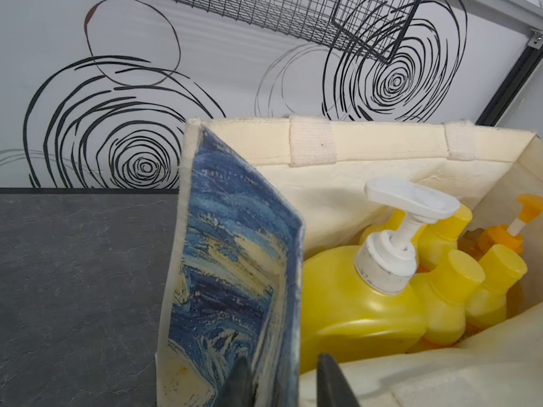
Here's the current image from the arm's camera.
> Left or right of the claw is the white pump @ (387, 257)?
right
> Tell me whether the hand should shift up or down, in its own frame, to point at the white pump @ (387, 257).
down
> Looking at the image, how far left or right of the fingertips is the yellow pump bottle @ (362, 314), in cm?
4.9cm right
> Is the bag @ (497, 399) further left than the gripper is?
no
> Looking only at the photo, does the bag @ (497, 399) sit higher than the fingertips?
no
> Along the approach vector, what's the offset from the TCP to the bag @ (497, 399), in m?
~0.019m
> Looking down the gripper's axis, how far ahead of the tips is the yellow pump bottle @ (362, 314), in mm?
~79mm
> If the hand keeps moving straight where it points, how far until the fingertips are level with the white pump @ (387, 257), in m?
~0.091m
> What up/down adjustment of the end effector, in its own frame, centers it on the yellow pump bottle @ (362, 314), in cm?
6.6cm down
